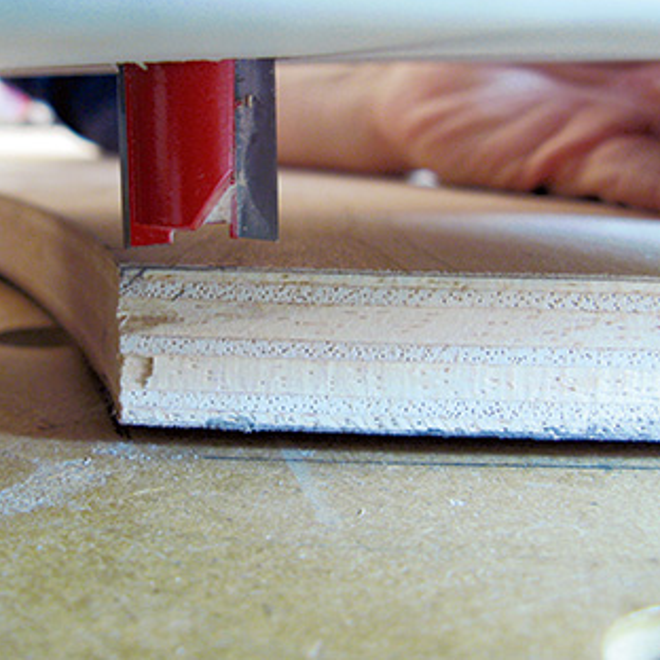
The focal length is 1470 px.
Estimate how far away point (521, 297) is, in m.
0.178
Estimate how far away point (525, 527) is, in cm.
16.0
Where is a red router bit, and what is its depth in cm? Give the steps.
Position in the image: (197, 149)
Edges: (193, 229), (202, 62)
Apparent size = √((202 - 193)² + (229 - 62)²) = 167 px
True size ≈ 2.0 cm
Depth = focal length · true size / apparent size = 1470 · 2.0 / 167 = 17.6 cm
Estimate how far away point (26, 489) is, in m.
0.169
